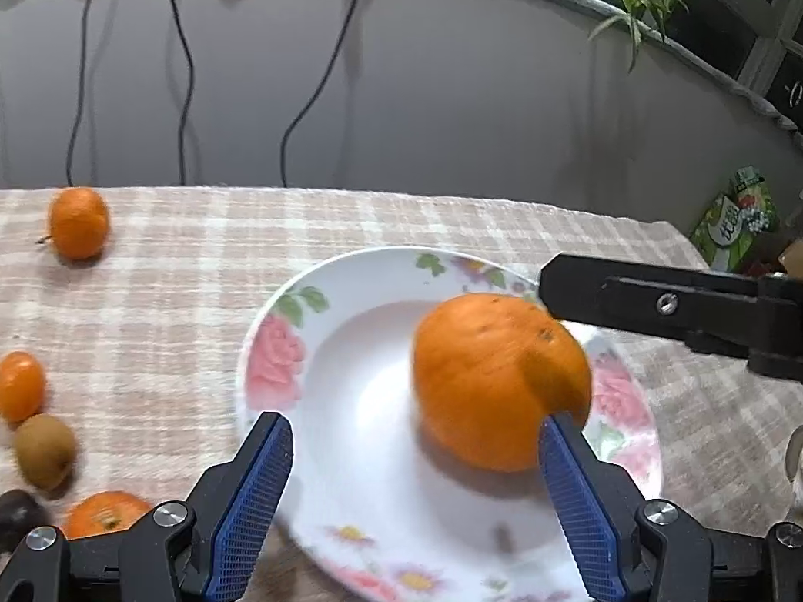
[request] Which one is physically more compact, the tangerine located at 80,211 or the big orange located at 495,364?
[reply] The tangerine
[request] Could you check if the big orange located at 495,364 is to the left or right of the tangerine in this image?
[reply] Right
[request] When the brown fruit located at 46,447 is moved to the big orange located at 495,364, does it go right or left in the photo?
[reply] Right
